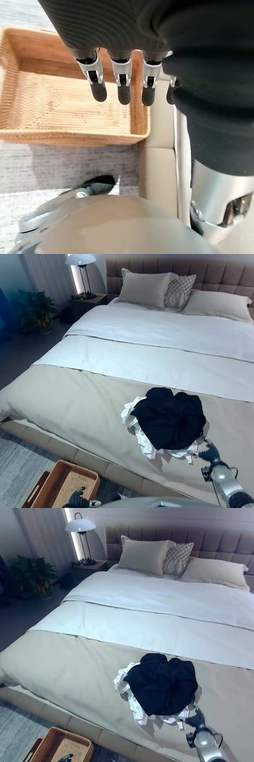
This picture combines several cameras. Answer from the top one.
what's the real distance the point at (53,181) to the point at (117,13)
[centimeters] Leave out the unit.
Answer:
60.4
What's the distance from my viewpoint to the point at (52,166) in centimeters? Leave out the unit.
Answer:
57.7
What's nearer the camera in this picture, the point at (231,222) or the point at (72,160)?
Answer:
point at (231,222)
Is the distance from the camera to the point at (53,181) smaller than the distance from the camera to the point at (117,13)?
Answer:
No
Please identify which of the point at (127,233) and the point at (64,184) is nearest the camera.
Answer:
point at (127,233)
Tell me how far it is between the point at (72,160) and the point at (64,184). [centimeters] Leave out the unit.
Answer:
8.6
